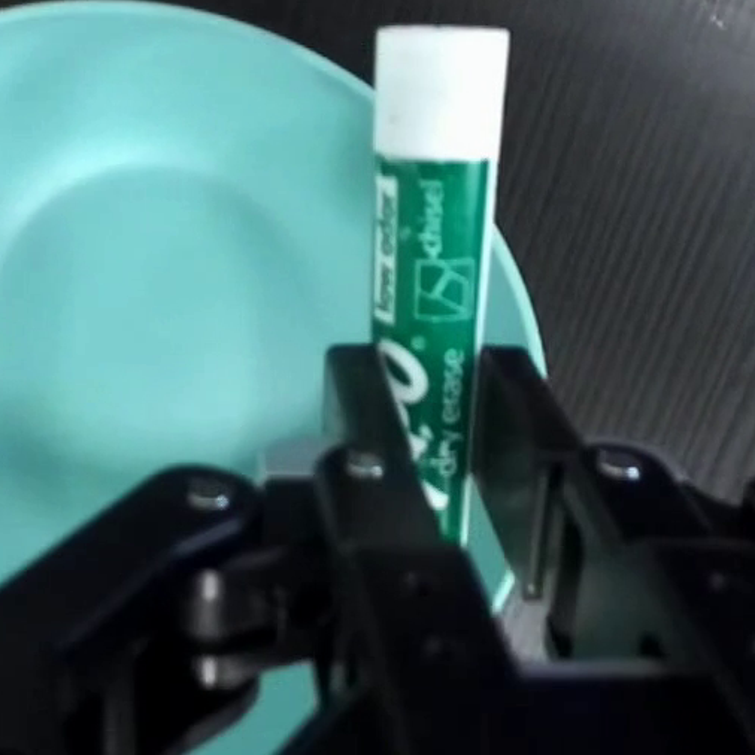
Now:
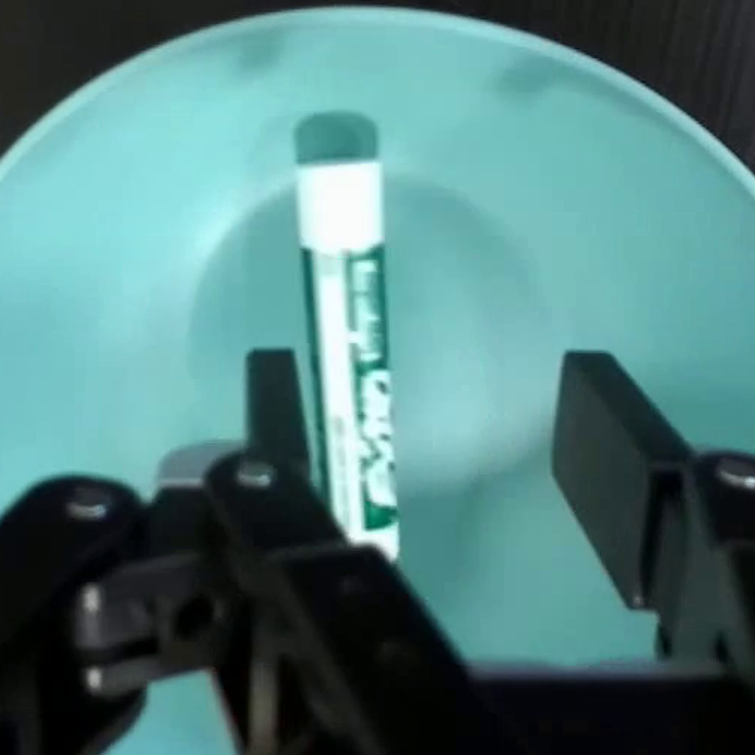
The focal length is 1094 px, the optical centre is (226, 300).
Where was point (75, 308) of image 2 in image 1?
out of view
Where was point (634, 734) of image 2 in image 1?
on the gripper
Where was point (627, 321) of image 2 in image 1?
hidden
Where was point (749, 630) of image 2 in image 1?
on the gripper
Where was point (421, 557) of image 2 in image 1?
hidden
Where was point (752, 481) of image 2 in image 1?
on the gripper
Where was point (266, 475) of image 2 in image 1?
on the gripper
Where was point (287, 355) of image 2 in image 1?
moved
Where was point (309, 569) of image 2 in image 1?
on the gripper
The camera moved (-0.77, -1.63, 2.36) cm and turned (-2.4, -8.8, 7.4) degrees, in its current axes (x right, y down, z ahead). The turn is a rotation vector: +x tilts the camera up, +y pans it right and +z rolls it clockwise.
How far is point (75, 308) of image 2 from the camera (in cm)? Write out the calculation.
Same point in image 1: out of view, so can't triangulate
Depth ~ 26.4 cm
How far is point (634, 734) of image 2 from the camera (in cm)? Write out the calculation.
Same point in image 1: it moves with the camera, so can't triangulate
Depth ~ 8.9 cm
